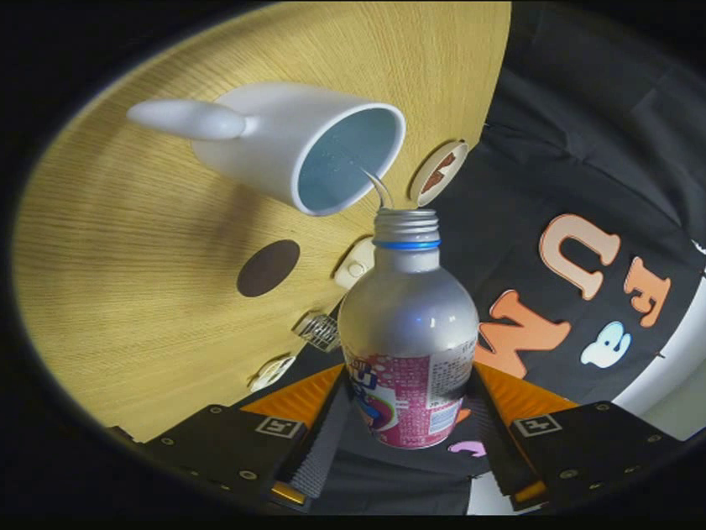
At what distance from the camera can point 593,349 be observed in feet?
1.86

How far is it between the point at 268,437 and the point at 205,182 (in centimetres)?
19.3

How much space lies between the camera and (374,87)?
23.9cm

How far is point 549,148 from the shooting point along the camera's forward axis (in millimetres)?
659

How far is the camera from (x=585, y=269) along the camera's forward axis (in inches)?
24.30

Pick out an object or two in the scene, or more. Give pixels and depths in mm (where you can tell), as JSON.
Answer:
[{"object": "light wooden table", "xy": [134, 275]}, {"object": "silver bottle", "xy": [407, 326], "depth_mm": 101}, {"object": "dark brown round coaster", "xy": [268, 268], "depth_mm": 337}, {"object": "white cup", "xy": [294, 145]}]

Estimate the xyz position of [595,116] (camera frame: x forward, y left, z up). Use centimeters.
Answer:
(42.4, -69.7, 53.5)

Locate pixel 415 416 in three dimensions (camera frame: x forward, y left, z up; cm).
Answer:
(11.5, -2.8, -8.9)

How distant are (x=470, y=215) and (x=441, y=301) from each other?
2.462ft

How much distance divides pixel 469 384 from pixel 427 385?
0.123 ft

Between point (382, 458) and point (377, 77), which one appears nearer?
point (377, 77)

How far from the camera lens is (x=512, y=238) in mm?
711

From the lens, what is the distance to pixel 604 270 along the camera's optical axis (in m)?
0.59

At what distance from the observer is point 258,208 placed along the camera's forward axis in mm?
252

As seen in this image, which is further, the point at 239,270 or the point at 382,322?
the point at 239,270

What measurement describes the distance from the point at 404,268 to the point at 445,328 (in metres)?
0.03

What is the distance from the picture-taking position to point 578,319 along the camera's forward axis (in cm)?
61.3

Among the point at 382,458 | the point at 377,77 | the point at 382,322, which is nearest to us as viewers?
the point at 382,322
